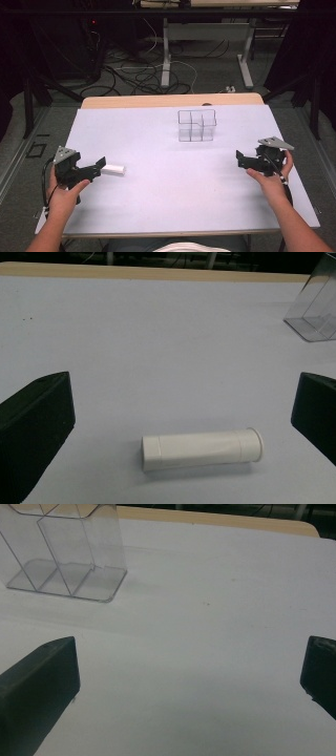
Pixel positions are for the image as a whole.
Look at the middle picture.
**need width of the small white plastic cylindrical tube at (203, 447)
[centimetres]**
2.3 cm

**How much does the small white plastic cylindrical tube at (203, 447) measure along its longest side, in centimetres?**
9.0 cm

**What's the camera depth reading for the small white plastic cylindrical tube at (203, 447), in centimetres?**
16.4 cm

